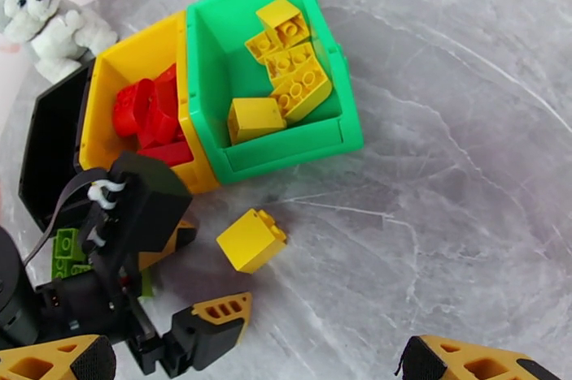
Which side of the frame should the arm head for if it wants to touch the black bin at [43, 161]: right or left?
Left.

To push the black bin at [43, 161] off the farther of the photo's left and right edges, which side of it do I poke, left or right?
Left.

